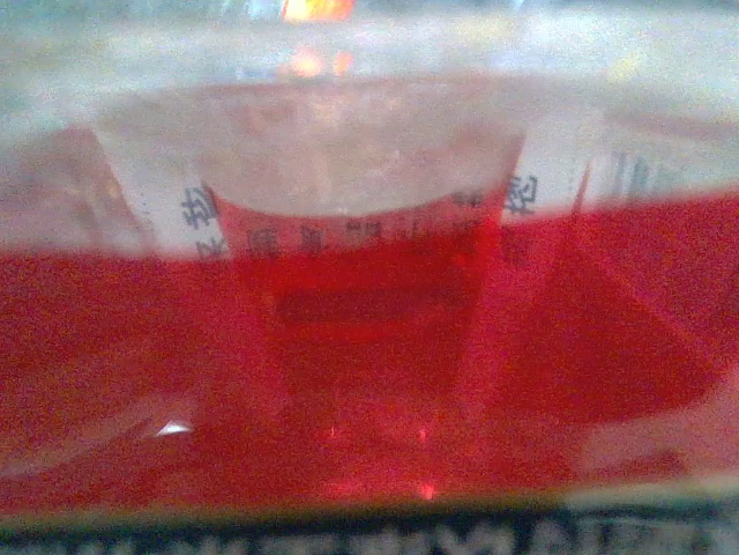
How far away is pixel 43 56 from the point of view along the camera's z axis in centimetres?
30.6

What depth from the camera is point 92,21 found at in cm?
31.8

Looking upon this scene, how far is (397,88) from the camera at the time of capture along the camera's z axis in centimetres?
33.7
